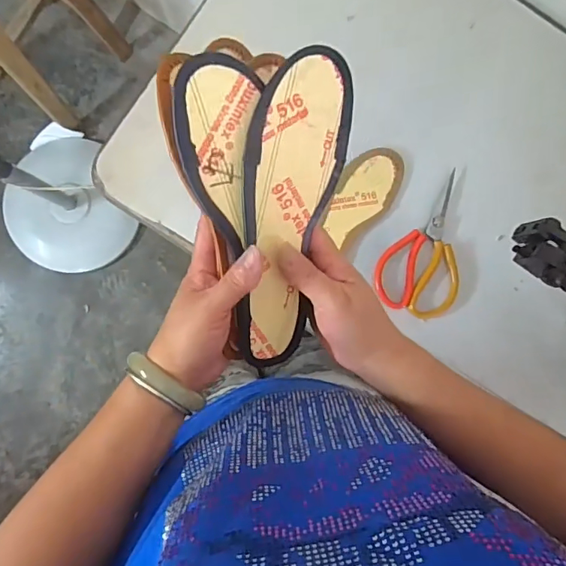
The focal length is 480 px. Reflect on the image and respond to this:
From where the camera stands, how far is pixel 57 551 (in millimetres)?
308

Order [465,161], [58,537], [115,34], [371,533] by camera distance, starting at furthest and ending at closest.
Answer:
[115,34] > [465,161] > [58,537] > [371,533]

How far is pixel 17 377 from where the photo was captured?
1358 millimetres

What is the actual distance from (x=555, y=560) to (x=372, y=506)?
8.0 centimetres

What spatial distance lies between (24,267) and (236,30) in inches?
41.42

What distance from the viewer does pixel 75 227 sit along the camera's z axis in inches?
54.85

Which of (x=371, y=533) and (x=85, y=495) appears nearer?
(x=371, y=533)

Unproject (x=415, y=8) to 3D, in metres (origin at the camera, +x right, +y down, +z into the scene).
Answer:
(0.181, -0.375, 0.654)

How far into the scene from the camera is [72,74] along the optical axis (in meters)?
1.401

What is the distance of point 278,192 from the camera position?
342mm

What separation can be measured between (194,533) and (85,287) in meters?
1.280

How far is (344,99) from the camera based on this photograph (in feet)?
1.124

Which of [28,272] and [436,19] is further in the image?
[28,272]

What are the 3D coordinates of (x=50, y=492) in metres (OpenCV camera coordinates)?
(-0.155, 0.140, 0.321)

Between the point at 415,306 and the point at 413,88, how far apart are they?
310 mm

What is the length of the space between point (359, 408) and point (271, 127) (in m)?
0.211

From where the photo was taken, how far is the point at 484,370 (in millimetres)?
641

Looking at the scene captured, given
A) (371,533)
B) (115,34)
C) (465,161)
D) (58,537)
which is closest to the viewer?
(371,533)

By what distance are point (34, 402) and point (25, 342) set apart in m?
0.177

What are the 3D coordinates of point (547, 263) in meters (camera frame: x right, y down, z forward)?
(0.259, -0.019, 0.469)

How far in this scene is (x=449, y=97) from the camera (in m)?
0.663

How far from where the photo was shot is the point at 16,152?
1.391 meters
